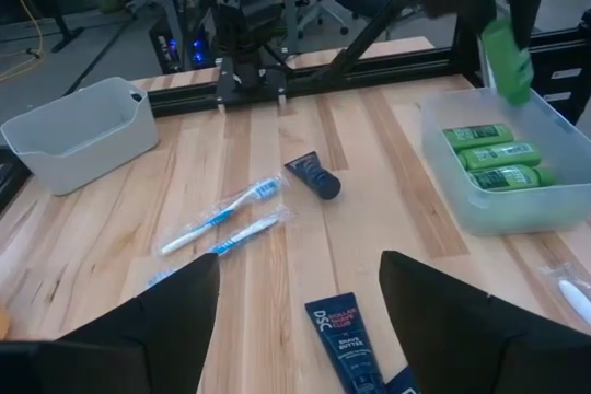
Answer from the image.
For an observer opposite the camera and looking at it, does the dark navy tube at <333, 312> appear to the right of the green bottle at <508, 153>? Yes.
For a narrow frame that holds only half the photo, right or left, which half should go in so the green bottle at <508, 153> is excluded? Left.
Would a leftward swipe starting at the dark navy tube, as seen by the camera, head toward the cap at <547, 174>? No.
